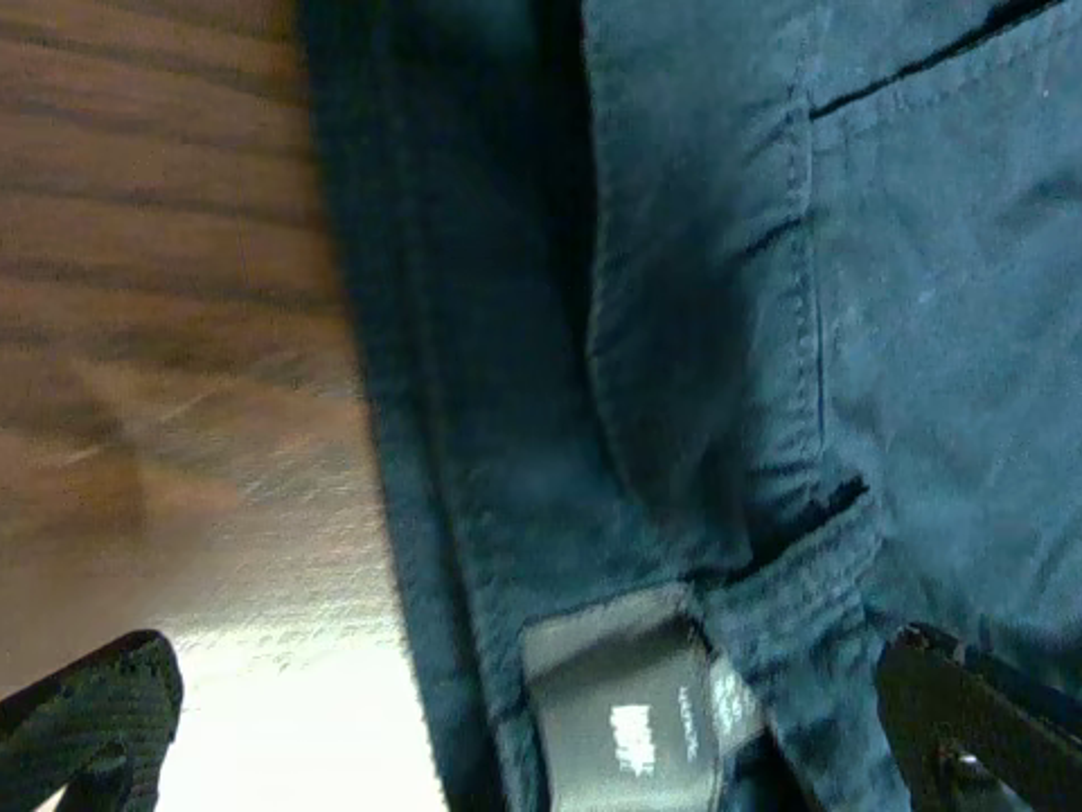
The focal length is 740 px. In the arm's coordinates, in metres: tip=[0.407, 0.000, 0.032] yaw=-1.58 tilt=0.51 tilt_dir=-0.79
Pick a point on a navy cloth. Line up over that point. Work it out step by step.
Navy cloth: pixel (792, 256)
Where the gripper would land: (440, 568)
Gap right in the image ≈ 0.072 m
Gap up in the image ≈ 0.060 m
Image right, in the arm's axes = (cos(yaw), sin(yaw)) = (cos(-1.58), sin(-1.58)) = (-0.009, -1.000)
Image up, in the arm's axes = (-sin(yaw), cos(yaw)) = (1.000, -0.009)
Move = gap right · image right + gap up · image up = 0.072 · (-0.009, -1.000) + 0.060 · (1.000, -0.009) = (0.059, -0.073) m
Goal = tip + move = (0.407, 0.000) + (0.059, -0.073) = (0.466, -0.073) m
Length of the move = √(0.059² + (-0.073)²) = 0.094 m
Already lined up (within 0.02 m)? 0.094 ≥ 0.02, so no
